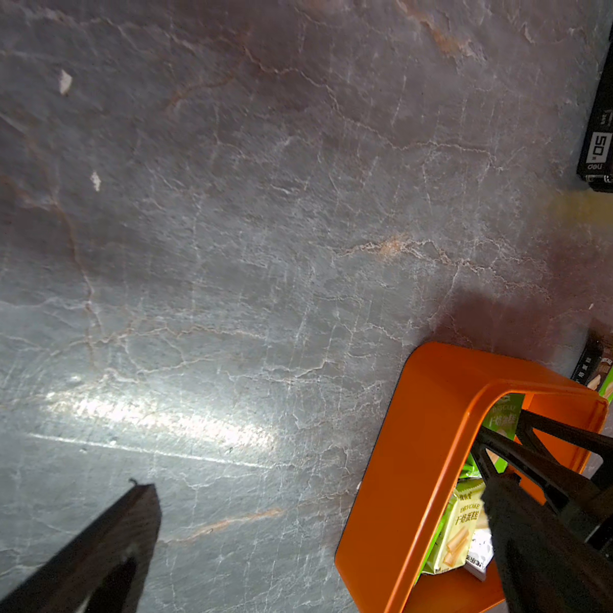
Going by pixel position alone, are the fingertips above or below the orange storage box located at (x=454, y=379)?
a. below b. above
a

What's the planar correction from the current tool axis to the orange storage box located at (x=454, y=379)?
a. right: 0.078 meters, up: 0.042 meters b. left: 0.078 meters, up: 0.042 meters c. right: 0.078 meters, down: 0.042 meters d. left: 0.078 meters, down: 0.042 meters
c

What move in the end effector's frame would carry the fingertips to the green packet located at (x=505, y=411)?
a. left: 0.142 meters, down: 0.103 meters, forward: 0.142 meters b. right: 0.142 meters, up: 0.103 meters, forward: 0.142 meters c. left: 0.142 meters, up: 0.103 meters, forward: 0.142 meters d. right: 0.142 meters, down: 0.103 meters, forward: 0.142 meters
d

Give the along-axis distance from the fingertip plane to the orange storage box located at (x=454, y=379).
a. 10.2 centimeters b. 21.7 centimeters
a

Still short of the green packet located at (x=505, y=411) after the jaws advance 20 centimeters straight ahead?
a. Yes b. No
b

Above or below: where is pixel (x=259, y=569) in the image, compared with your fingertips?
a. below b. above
a

